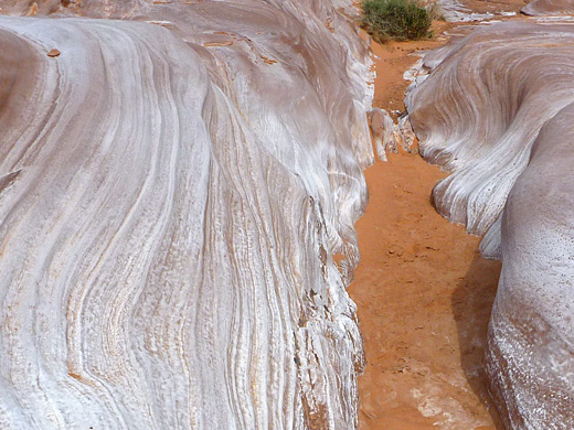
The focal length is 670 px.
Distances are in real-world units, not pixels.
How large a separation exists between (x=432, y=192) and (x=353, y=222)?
0.85 meters

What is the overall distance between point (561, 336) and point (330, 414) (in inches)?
39.9

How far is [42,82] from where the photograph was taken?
113 inches

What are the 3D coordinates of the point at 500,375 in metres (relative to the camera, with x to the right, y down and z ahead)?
(0.95, 0.71, 2.83)

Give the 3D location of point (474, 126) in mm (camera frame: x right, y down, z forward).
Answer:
(1604, -746, 5722)

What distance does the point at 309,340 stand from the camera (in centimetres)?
290

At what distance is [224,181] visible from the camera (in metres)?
3.04

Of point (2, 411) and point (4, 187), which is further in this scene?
point (4, 187)

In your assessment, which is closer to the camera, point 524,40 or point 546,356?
point 546,356

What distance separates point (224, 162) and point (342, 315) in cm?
98

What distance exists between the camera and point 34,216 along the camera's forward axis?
239 centimetres

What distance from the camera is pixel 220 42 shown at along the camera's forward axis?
4750 mm

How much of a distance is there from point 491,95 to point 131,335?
438 cm

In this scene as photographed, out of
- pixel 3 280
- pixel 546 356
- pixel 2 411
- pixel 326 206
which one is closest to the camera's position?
pixel 2 411

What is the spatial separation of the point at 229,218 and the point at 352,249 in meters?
1.68

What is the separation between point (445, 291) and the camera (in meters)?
3.95

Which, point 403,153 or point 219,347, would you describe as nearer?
point 219,347

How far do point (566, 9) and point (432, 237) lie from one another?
664cm

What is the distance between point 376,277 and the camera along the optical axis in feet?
13.9

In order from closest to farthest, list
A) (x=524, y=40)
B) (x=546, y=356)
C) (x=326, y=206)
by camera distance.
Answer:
(x=546, y=356) < (x=326, y=206) < (x=524, y=40)

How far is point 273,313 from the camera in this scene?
9.03 ft

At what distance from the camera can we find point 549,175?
10.8ft

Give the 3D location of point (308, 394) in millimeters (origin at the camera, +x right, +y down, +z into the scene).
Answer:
(90, 751, 2723)
